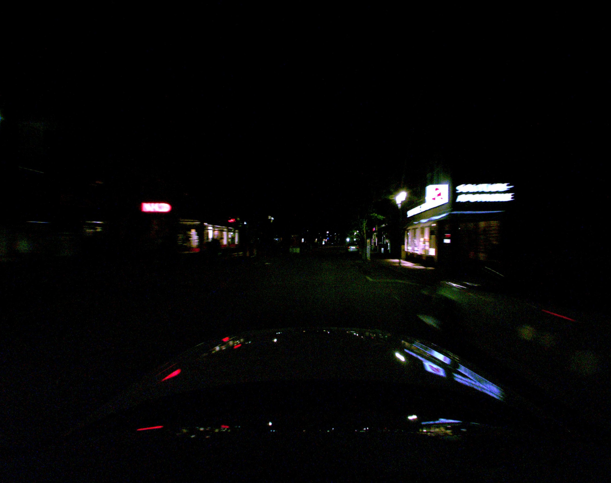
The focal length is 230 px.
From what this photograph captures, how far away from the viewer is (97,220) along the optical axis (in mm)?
17918

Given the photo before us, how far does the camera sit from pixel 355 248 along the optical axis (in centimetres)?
2957

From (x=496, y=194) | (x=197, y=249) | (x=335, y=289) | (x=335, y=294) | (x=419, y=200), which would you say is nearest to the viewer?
(x=335, y=294)

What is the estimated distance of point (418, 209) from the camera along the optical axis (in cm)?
1627

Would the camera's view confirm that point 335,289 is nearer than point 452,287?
No

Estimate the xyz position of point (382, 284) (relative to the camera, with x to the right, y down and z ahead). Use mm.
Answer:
(2642, 1582, 8331)

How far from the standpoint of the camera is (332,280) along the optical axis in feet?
29.8

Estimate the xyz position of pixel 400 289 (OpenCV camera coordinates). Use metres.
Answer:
(2.97, 1.57, 7.46)

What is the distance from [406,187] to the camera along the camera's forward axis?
799 inches

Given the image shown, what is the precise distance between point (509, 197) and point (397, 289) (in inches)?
327

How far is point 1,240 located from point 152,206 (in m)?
8.81

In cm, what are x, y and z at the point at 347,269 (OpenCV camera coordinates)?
(214, 162, 1284)

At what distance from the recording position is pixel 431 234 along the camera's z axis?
13428 mm

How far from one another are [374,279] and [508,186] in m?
8.18

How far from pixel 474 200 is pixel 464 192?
542 millimetres

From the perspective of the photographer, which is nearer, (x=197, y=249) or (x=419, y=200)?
(x=419, y=200)

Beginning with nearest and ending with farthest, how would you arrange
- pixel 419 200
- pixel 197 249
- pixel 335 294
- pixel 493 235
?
pixel 335 294 → pixel 493 235 → pixel 419 200 → pixel 197 249

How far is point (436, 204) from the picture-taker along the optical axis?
1325 cm

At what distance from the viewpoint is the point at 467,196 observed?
36.7 feet

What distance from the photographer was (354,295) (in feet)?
21.9

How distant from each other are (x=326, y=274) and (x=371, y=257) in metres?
11.8

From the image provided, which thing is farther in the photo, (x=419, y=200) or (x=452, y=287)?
(x=419, y=200)

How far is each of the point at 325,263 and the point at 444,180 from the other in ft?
28.6
